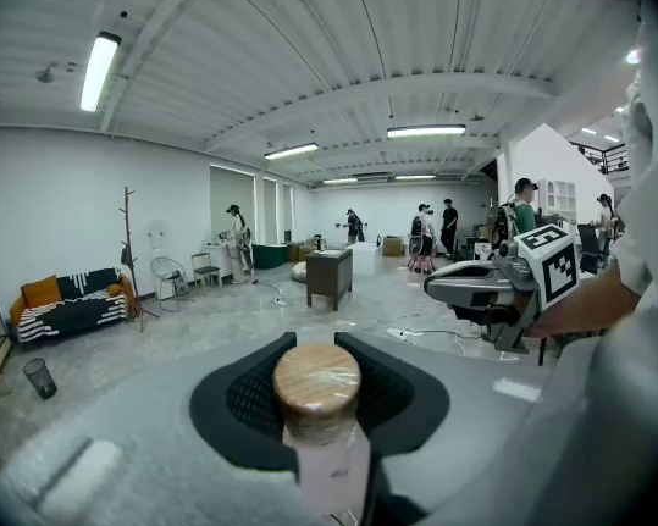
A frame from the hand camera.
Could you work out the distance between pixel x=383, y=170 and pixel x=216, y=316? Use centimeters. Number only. 567.9
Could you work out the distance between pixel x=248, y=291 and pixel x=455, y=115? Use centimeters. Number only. 469.2
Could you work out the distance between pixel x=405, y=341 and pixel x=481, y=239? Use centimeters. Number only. 399.6
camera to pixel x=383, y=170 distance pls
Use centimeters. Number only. 519.1
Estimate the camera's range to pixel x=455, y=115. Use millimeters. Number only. 2131
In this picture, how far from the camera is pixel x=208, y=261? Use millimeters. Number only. 3197
